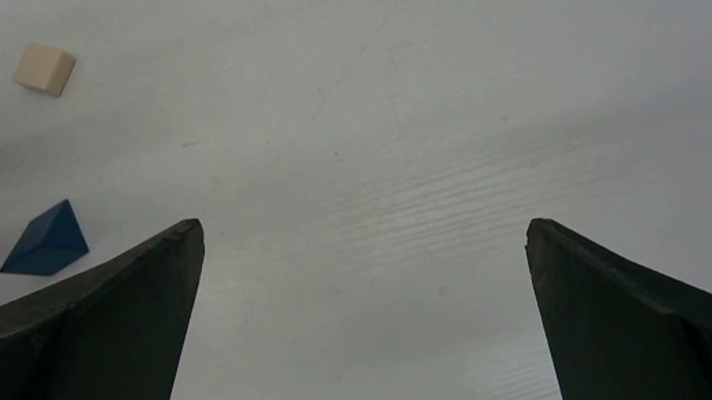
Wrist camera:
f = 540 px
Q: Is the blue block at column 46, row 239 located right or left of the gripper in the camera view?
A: left
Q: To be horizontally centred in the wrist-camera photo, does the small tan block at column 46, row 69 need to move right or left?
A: right
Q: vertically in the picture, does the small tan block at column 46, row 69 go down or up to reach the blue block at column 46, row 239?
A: down
